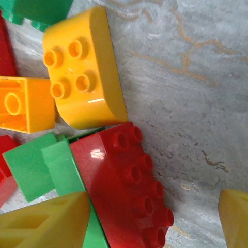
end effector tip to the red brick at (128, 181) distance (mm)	16
